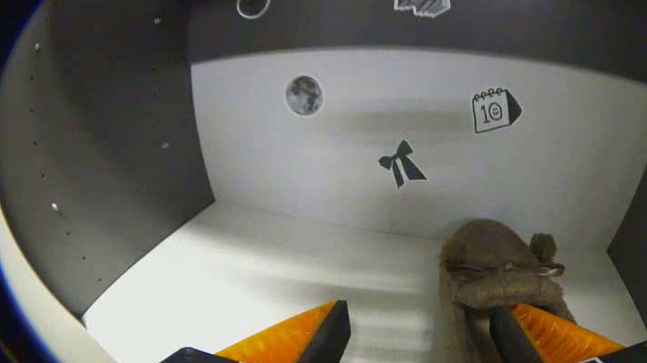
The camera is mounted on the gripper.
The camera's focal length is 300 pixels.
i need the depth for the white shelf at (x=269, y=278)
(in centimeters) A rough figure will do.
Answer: Roughly 26 centimeters from the viewpoint.
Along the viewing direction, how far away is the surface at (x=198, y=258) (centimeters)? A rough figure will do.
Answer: Estimated at 29 centimeters.
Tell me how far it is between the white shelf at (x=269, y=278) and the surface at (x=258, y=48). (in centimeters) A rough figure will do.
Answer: Just about 25 centimeters.
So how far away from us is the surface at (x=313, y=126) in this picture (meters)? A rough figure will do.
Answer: I'd estimate 0.28 meters.
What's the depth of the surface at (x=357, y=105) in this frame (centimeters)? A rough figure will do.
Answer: Roughly 25 centimeters.
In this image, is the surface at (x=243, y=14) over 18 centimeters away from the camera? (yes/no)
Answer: yes
